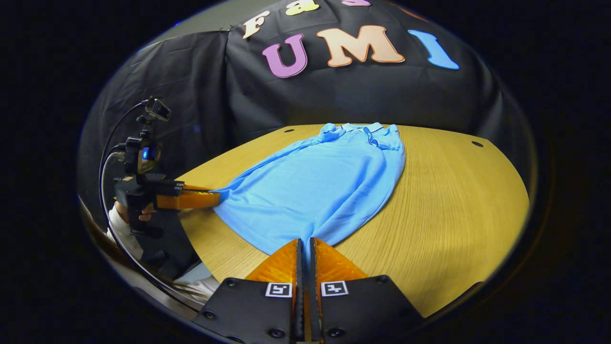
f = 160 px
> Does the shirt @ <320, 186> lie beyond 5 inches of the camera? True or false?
true
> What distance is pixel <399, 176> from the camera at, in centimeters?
The camera is 25.6 centimeters from pixel <399, 176>.
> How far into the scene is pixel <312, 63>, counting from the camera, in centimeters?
I'd estimate 55.0 centimeters.
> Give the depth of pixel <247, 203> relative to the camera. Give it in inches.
10.1 inches.
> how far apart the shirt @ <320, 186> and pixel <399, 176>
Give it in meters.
Best guess: 0.157 meters.
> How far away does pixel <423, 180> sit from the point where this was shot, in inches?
9.0 inches, roughly.
